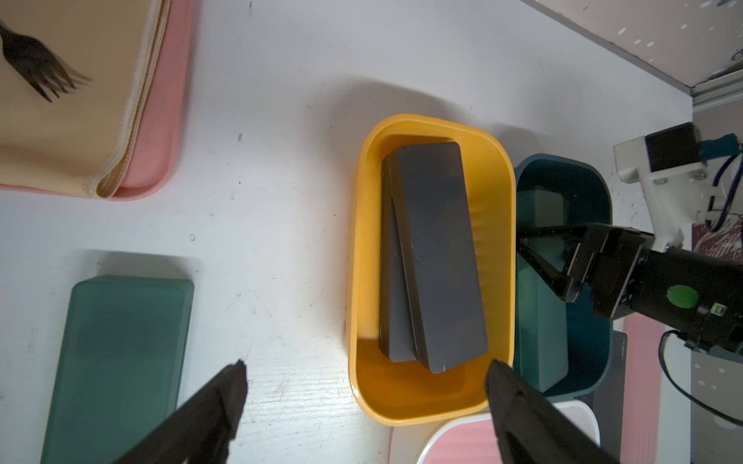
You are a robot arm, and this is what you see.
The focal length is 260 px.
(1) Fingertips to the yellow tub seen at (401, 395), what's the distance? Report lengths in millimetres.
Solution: 168mm
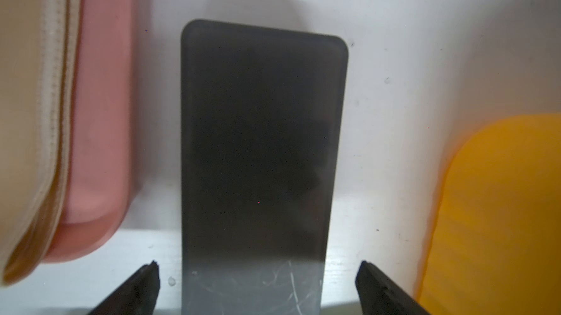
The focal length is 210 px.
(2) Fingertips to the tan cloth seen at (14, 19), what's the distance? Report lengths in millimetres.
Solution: 141mm
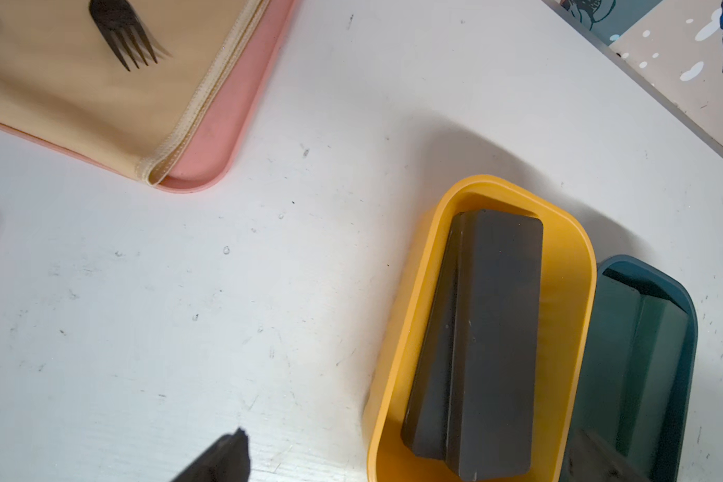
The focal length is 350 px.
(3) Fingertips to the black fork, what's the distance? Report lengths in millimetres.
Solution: 305mm
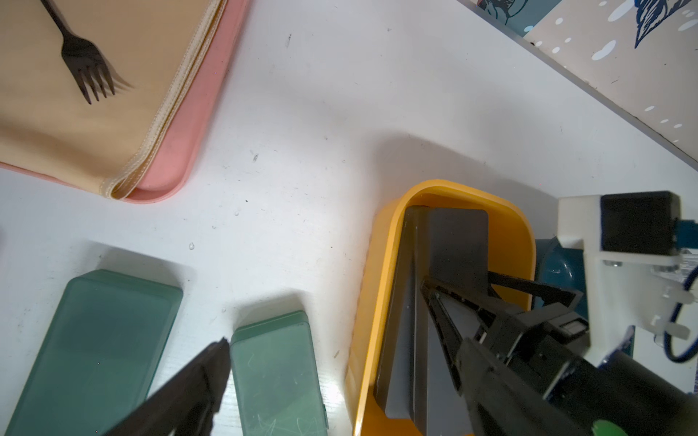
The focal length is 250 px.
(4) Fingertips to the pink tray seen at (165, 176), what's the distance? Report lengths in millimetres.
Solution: 205mm
